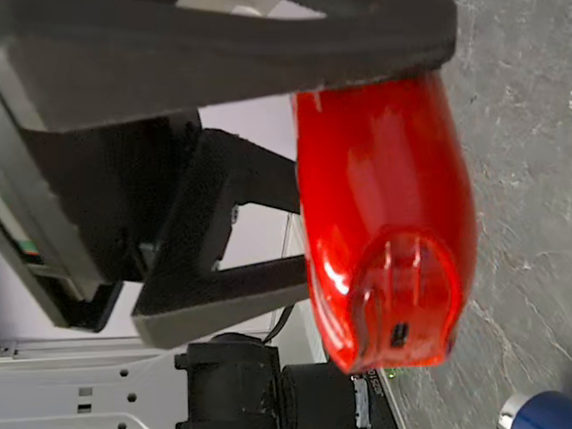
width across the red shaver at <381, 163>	1.1 inches
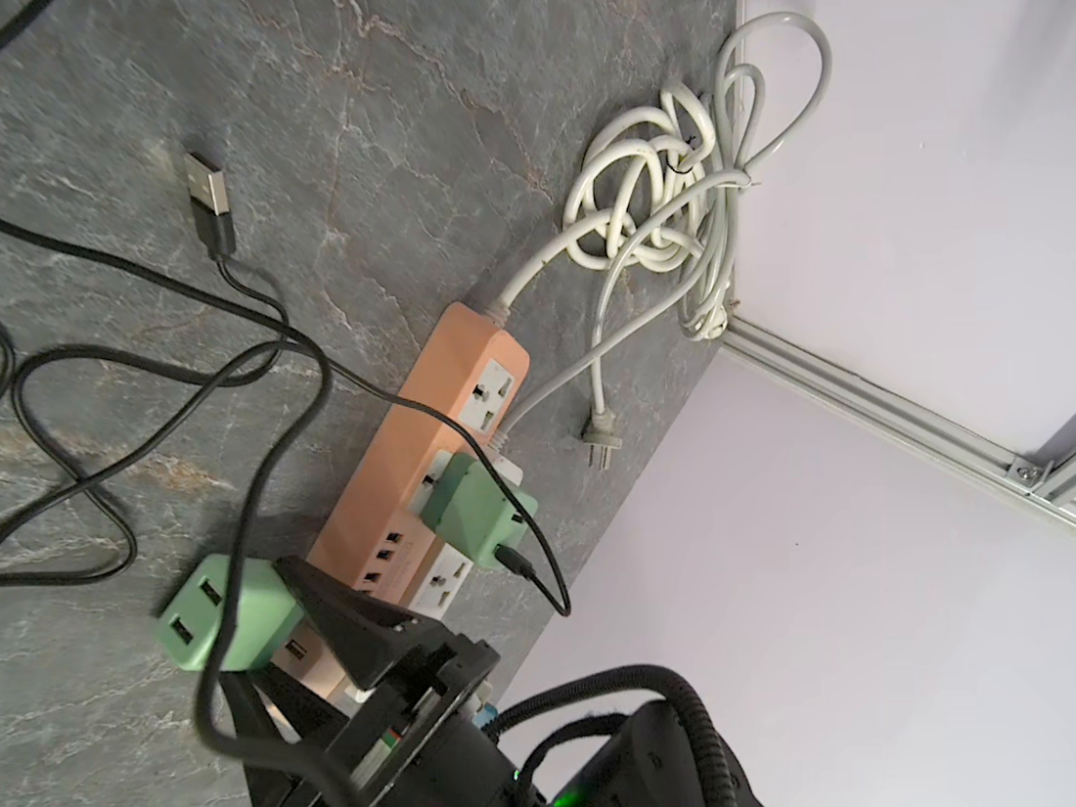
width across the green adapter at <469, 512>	1.9 inches
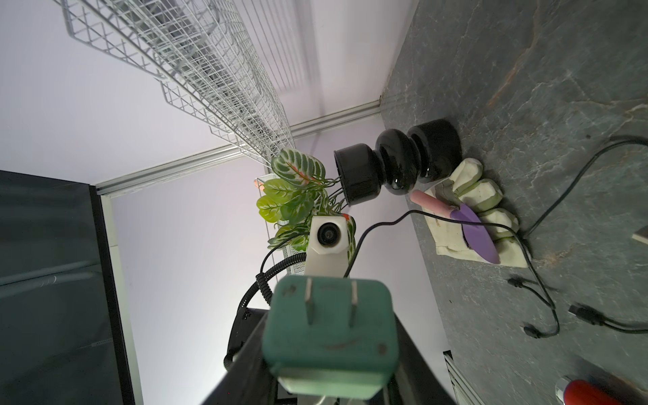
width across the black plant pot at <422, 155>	3.8 inches
